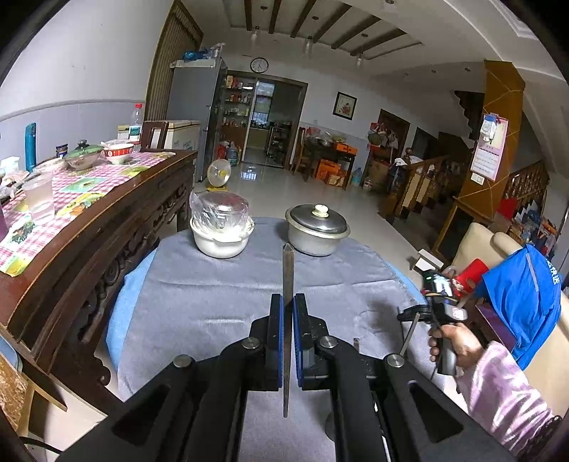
I need to know if the surface at [280, 112] is closer than 9 m to the camera.
[a] Yes
[b] No
[a]

Which is farther out, the surface at [103, 203] or the surface at [422, 184]?
[a] the surface at [103, 203]
[b] the surface at [422, 184]
[b]

which one is more distant the surface at [373, 118] or the surface at [209, 98]
[a] the surface at [373, 118]
[b] the surface at [209, 98]
[a]

Let me know the depth of the surface at [275, 167].
[a] 4.6 m
[b] 2.7 m
[c] 13.8 m
[d] 8.0 m
[a]

Report the point-to-point distance between the surface at [330, 366] and the surface at [275, 167].
[a] 2.8 m
[b] 4.9 m
[b]

